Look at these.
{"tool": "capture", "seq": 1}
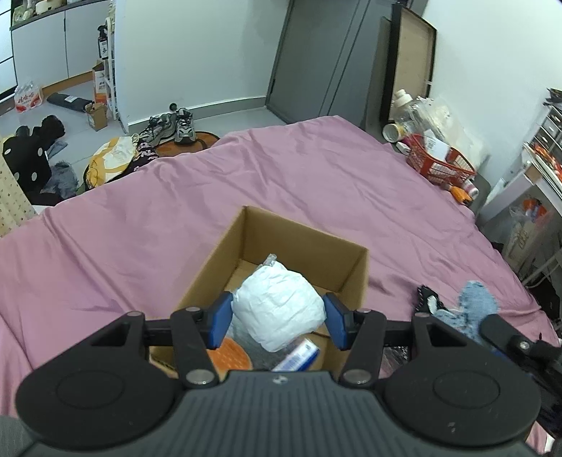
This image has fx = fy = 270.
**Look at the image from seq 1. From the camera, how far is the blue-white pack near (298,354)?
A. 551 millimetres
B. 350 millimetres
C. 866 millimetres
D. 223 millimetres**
D

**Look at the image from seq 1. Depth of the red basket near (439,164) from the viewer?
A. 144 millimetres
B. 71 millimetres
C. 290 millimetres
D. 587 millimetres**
D

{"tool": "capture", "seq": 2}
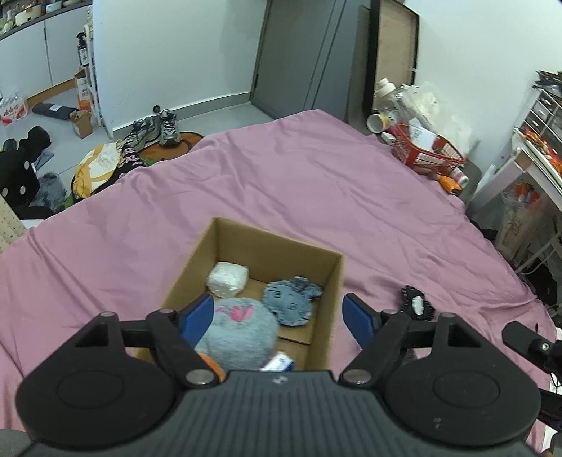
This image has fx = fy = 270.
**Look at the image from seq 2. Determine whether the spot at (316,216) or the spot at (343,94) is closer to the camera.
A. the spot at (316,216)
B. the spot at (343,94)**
A

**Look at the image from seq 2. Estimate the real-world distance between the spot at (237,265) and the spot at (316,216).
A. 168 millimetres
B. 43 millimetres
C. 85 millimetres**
A

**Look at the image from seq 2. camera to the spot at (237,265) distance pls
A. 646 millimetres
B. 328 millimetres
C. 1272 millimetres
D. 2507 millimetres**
B

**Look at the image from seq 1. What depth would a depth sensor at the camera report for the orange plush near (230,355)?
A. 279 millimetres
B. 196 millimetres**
B

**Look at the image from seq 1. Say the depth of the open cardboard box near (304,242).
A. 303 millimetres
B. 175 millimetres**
A

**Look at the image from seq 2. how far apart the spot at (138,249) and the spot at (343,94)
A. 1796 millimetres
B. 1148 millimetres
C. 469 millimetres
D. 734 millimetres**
B

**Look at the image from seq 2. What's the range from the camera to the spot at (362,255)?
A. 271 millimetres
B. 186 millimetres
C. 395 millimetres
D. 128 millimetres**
C

